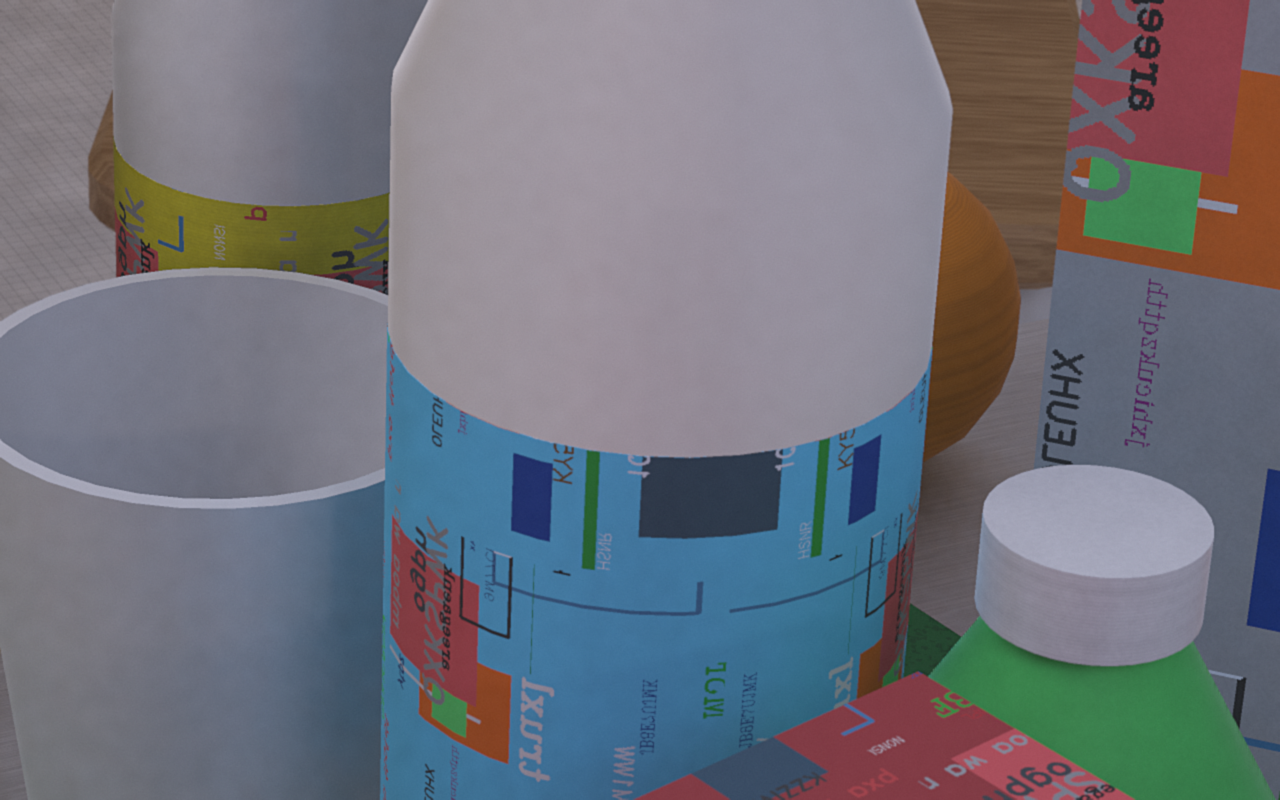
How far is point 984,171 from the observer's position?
1.643 metres

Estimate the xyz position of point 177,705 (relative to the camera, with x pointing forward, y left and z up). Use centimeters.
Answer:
(59.8, 7.2, -4.8)

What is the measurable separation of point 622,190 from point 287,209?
174 millimetres

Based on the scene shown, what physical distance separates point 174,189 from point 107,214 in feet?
3.175

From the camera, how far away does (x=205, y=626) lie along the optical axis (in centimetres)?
58.9

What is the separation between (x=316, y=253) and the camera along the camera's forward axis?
0.655 m

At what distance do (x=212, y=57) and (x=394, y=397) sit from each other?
13.1 cm

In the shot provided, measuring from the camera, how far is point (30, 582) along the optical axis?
1.960 ft

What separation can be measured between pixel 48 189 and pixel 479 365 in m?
2.215

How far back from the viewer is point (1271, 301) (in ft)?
1.927

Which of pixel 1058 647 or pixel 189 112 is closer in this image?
pixel 1058 647

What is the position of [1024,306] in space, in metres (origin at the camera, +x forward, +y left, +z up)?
(1.619, -0.162, 0.039)

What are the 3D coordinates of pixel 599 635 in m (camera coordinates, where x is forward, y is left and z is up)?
(0.516, 0.005, -0.032)

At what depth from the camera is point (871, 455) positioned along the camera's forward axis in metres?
0.517

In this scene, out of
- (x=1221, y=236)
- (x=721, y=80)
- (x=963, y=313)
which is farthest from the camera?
(x=963, y=313)

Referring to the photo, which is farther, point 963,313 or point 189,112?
point 963,313

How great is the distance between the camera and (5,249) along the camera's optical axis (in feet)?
8.506

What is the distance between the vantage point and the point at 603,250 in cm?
49.0

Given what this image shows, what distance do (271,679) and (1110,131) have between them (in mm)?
155

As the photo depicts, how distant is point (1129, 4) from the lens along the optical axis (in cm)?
57.4

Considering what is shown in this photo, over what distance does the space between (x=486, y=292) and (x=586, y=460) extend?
0.026m

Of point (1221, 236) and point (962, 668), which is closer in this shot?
point (962, 668)

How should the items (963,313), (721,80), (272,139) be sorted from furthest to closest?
(963,313)
(272,139)
(721,80)
